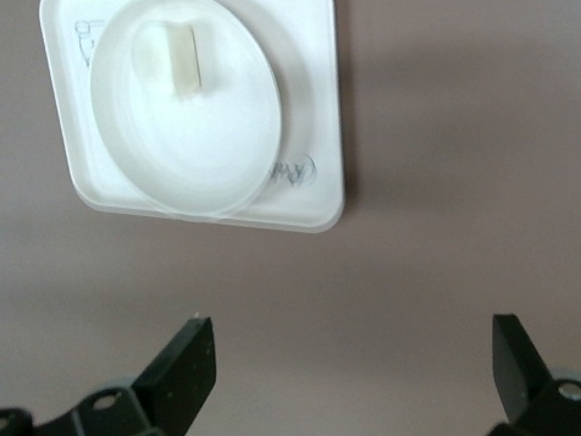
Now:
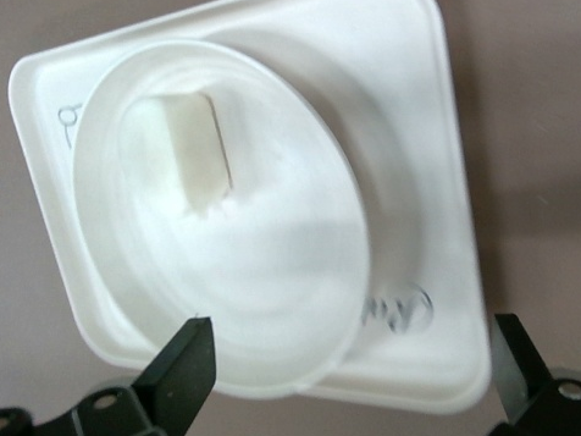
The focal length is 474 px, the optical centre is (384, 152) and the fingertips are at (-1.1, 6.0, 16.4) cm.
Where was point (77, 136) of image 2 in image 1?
[98, 41]
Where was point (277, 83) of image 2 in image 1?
[238, 25]
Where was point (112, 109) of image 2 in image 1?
[125, 26]
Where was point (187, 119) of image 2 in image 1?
[178, 38]
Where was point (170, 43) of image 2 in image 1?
out of view
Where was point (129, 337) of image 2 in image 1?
[110, 189]
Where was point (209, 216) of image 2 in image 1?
[182, 104]
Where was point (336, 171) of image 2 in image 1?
[267, 85]
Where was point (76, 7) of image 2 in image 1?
out of view
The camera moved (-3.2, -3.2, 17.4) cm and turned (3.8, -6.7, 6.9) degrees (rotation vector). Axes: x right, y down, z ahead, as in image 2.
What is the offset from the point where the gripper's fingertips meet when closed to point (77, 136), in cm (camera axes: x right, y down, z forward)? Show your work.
In image 1: (98, 41)
Lens distortion: small
Corrected for the turn = (98, 41) rotated by (-3.8, 6.7, -6.9) degrees = (163, 109)
Parallax in x = 163 - 77 = 86 px
Pixels from centre = 163 - 384 = -221 px
Depth = (focal length * move right - pixels from centre * move ahead) / parallax = (474 * (-3.2) - (-221) * 17.4) / 86 = (-1516.8 - (-3845.4)) / 86 = 2328.6 / 86 = 27.1 cm
Right of the camera ≈ -17.8 cm
Down from the camera ≈ -0.9 cm
Offset = (right, down, depth) - fingertips = (-17.8, -0.9, 27.1) - (-1.1, 6.0, 16.4) = (-16.7, -6.9, 10.7) cm
Would the fingertips close on that exact spot? no
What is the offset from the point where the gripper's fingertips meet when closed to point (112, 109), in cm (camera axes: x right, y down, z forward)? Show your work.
In image 1: (125, 26)
Lens distortion: small
Corrected for the turn = (125, 26) rotated by (-3.8, 6.7, -6.9) degrees = (185, 91)
Parallax in x = 185 - 112 = 73 px
Pixels from centre = 185 - 384 = -199 px
Depth = (focal length * move right - pixels from centre * move ahead) / parallax = (474 * (-3.2) - (-199) * 17.4) / 73 = (-1516.8 - (-3462.6)) / 73 = 1945.8 / 73 = 26.7 cm
Right of the camera = (x - centre x) * depth / focal length = (112 - 384) * 26.7 / 474 = -15.3 cm
Down from the camera = (y - centre y) * depth / focal length = (109 - 152) * 26.7 / 474 = -2.4 cm
Offset = (right, down, depth) - fingertips = (-15.3, -2.4, 26.7) - (-1.1, 6.0, 16.4) = (-14.2, -8.4, 10.3) cm
Would the fingertips close on that exact spot? no
